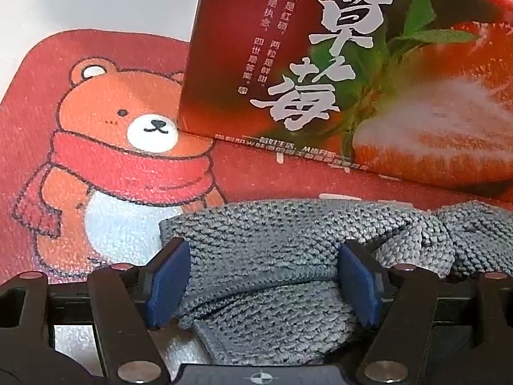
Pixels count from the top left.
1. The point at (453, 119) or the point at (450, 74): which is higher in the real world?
the point at (450, 74)
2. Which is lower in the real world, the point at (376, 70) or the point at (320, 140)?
the point at (320, 140)
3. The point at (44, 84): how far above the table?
0.0 cm
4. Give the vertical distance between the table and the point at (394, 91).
6.3 cm
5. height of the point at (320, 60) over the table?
6.8 cm
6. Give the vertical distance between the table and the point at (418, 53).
8.7 cm
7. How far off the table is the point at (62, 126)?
0.0 cm
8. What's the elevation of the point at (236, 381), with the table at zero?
10.2 cm
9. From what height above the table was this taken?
16.9 cm
